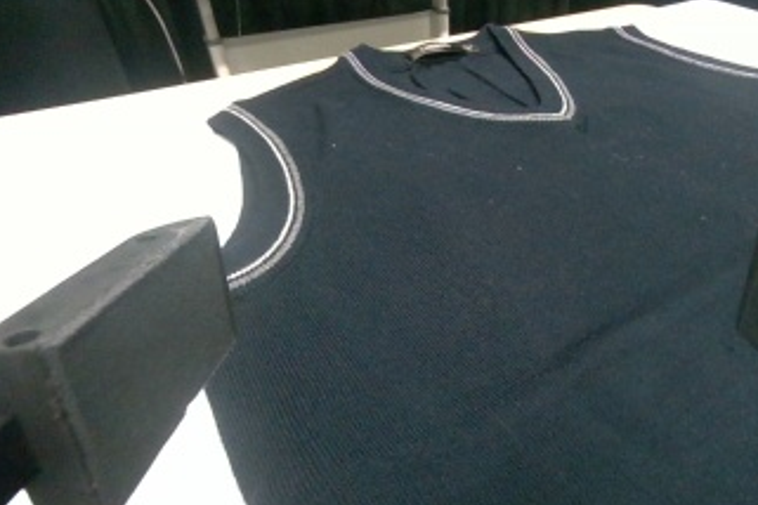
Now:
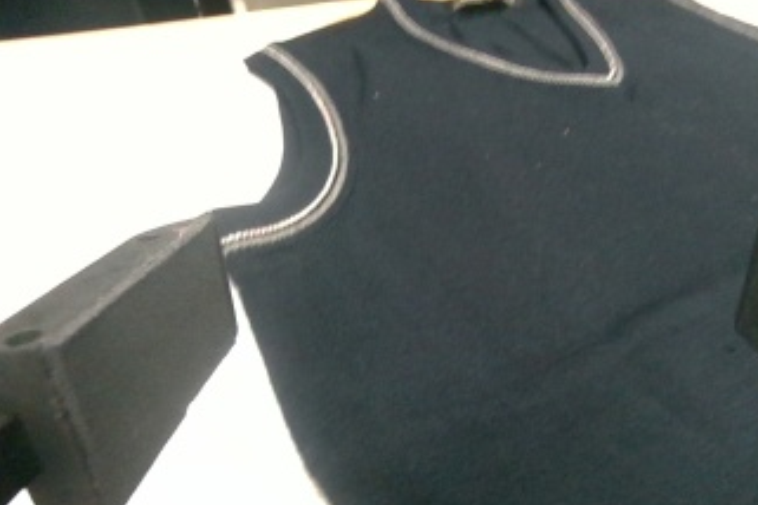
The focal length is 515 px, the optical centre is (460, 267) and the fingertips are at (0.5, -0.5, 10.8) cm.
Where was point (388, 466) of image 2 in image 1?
out of view
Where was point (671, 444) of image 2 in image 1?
[621, 468]
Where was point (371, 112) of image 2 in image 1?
[329, 161]
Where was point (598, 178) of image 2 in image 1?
[549, 209]
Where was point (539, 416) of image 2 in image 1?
[487, 448]
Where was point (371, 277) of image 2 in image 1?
[322, 320]
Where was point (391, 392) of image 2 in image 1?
[335, 433]
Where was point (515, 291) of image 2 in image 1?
[465, 324]
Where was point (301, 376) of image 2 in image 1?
[247, 423]
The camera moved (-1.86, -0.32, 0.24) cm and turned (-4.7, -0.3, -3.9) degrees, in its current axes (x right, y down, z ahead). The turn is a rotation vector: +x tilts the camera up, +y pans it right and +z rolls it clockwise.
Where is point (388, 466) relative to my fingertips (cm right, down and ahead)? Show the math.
Same point in image 1: out of view, so can't triangulate
Depth ≈ 14.2 cm
Right of the camera = (x − centre x) × depth / focal length = (388 − 460) × 14.2 / 515 = -2.0 cm
Down from the camera = (y − centre y) × depth / focal length = (466 − 267) × 14.2 / 515 = 5.5 cm
From the fingertips = (right, down, depth) − fingertips = (-2.0, 5.5, 14.2) − (0.5, -0.5, 10.8) = (-2.5, 6.0, 3.4) cm
Is that point where the fingertips would close? no
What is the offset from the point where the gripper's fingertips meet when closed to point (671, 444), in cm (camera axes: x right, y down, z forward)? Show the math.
Same point in image 1: (621, 468)
Lens distortion: small
With the camera's turn undone = (621, 468) rotated by (4.7, 0.3, 3.9) degrees = (607, 431)
Shift in x = 607 − 671 = -64 px
Pixels from centre = 607 − 460 = 147 px
Depth = (focal length × move right − pixels from centre × move ahead) / shift = (515 × (-1.86) − 147 × 0.24) / (-64) = (-957.9 − 35.28) / (-64) = -993.18 / (-64) = 15.5 cm
Right of the camera = (x − centre x) × depth / focal length = (671 − 460) × 15.5 / 515 = 6.4 cm
Down from the camera = (y − centre y) × depth / focal length = (444 − 267) × 15.5 / 515 = 5.3 cm
From the fingertips = (right, down, depth) − fingertips = (6.4, 5.3, 15.5) − (0.5, -0.5, 10.8) = (5.9, 5.8, 4.7) cm
Is that point where the fingertips would close? no
